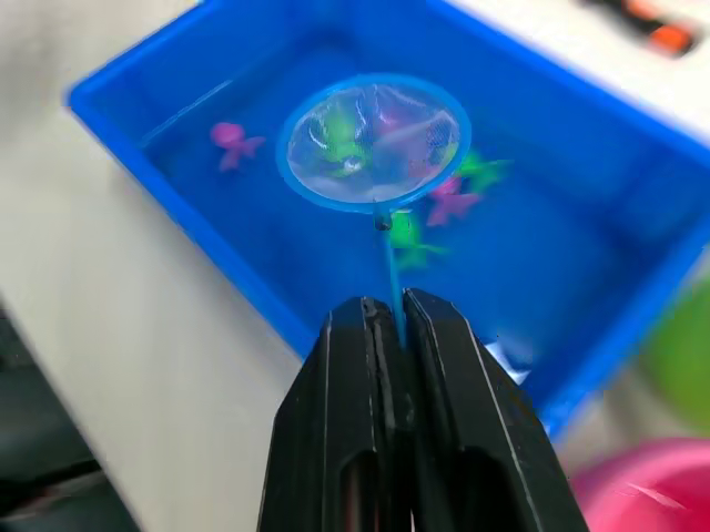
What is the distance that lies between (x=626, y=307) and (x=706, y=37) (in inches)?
11.92

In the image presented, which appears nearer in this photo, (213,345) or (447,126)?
(447,126)

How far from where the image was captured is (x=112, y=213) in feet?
1.006

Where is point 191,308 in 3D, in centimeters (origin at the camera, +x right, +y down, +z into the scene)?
(-10.0, 2.7, 26.9)

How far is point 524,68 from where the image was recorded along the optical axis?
9.36 inches

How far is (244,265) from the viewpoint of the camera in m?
0.193

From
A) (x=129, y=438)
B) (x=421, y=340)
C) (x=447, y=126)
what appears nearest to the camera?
(x=421, y=340)

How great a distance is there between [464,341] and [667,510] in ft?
0.636

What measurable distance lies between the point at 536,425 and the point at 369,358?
0.083 ft

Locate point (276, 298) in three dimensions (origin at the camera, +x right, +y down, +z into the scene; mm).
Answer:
(-32, 15, 186)

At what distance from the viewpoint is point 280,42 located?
303 millimetres

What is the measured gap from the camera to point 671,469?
0.163m

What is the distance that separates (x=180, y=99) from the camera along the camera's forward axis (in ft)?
0.918

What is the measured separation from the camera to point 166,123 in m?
0.282

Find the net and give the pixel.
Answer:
(374, 141)

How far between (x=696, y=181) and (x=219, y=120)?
281mm

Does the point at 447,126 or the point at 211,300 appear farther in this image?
the point at 211,300

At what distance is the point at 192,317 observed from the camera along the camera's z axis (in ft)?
0.875
